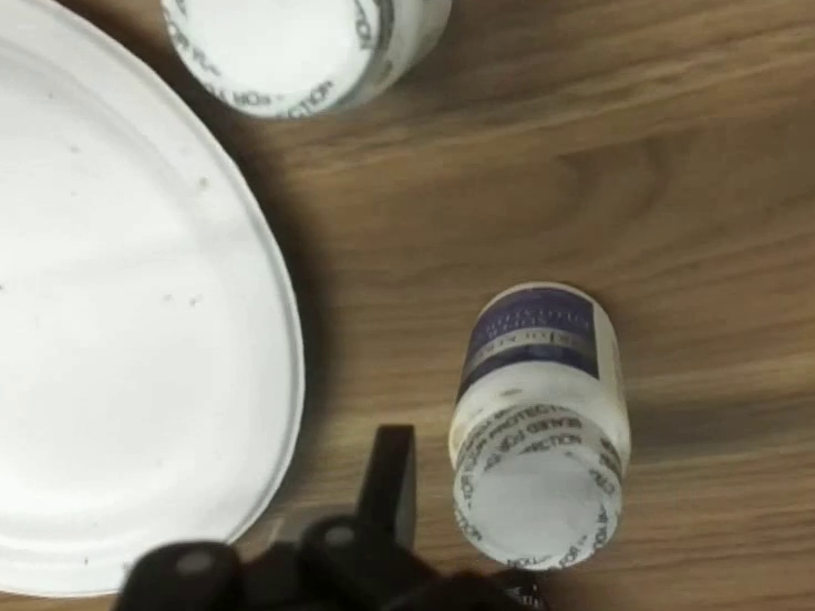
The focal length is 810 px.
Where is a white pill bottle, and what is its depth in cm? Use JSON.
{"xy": [539, 428], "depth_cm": 18.4}
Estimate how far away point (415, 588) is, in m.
0.098
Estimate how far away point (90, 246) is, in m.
0.260
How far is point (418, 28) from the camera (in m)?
0.165
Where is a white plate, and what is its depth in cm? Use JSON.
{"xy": [38, 334], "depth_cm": 27.7}
